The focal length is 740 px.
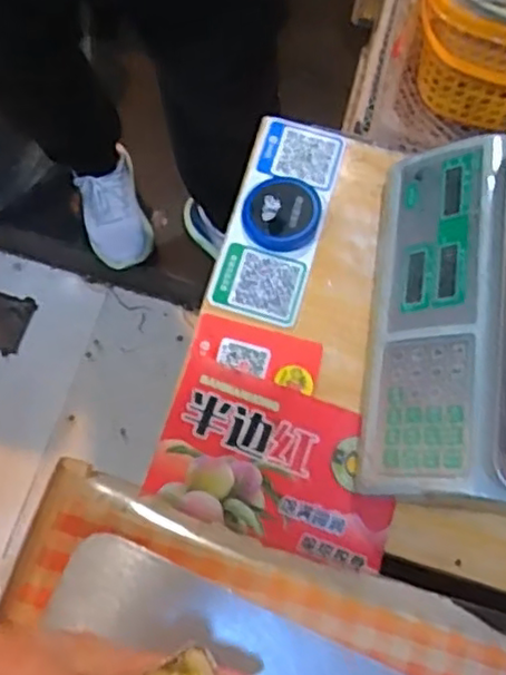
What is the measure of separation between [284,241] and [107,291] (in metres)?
0.776

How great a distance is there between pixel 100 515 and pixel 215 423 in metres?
0.213

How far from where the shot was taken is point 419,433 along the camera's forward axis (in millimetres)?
616

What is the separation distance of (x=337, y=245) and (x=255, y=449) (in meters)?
0.220

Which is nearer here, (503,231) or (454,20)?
(503,231)

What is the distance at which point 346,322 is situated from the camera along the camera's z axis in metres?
0.711

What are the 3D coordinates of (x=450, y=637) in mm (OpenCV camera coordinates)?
(119, 180, 467)

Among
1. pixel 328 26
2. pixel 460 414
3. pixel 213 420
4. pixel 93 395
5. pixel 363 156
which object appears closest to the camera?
pixel 460 414

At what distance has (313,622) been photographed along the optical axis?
0.459 metres

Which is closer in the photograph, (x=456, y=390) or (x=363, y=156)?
(x=456, y=390)

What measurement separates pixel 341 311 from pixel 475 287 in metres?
0.131

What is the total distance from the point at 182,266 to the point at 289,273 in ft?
2.328

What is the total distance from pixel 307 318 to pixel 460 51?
1.875ft

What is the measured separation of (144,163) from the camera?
4.495 feet

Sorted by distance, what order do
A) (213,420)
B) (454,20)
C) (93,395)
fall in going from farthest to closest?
1. (93,395)
2. (454,20)
3. (213,420)

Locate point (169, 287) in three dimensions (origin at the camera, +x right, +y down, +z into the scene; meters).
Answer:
(-0.161, -0.097, 1.429)

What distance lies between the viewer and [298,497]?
0.654 metres

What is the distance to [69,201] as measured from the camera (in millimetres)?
1394

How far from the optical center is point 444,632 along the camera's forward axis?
46.7cm

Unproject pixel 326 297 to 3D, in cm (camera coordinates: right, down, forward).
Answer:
(7.0, -3.9, 71.6)

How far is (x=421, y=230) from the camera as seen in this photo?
2.280 ft

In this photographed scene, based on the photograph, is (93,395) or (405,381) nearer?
(405,381)

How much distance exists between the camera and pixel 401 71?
1.219m
